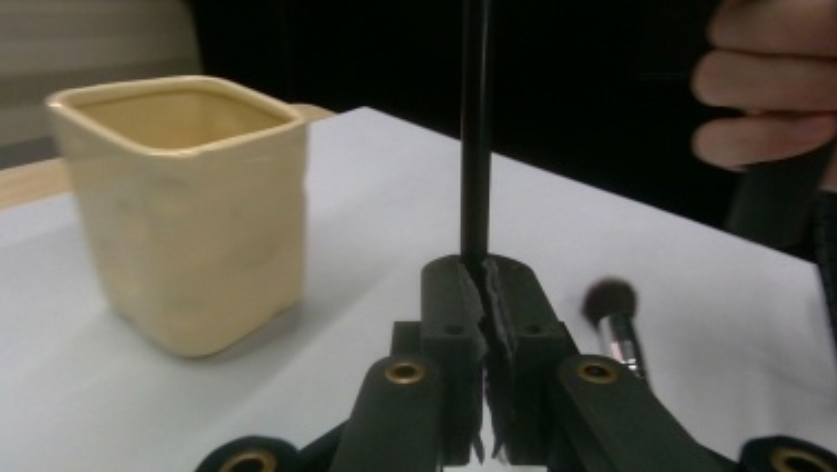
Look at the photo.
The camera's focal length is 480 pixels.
Could a parallel gripper set to 60 millimeters close around the cup located at x=180, y=282? Yes or no?

No.

How far does the camera sit from the cup located at x=180, y=282?

201 millimeters.

